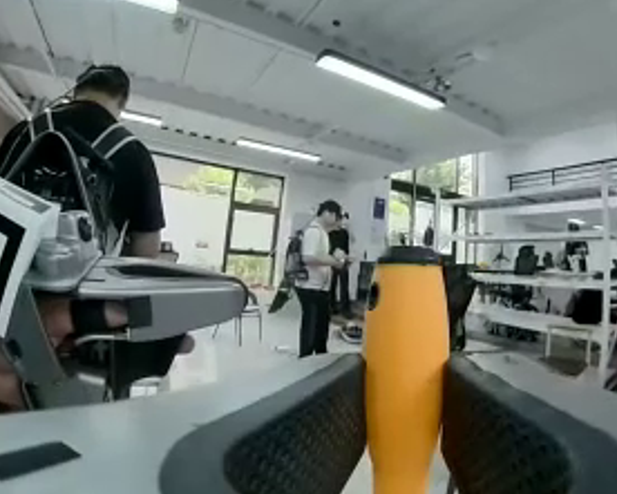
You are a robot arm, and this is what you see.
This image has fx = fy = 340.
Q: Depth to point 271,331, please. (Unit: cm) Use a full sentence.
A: From the viewpoint of this photo, point 271,331 is 520.0 cm away.
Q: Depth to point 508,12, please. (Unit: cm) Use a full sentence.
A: From the viewpoint of this photo, point 508,12 is 171.1 cm away.
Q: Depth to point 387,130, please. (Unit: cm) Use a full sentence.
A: From the viewpoint of this photo, point 387,130 is 456.3 cm away.
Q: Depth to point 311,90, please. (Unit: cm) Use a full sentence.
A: From the viewpoint of this photo, point 311,90 is 363.4 cm away.
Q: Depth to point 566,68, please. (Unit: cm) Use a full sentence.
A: From the viewpoint of this photo, point 566,68 is 211.4 cm away.
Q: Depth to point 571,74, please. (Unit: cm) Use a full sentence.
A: From the viewpoint of this photo, point 571,74 is 218.4 cm away.
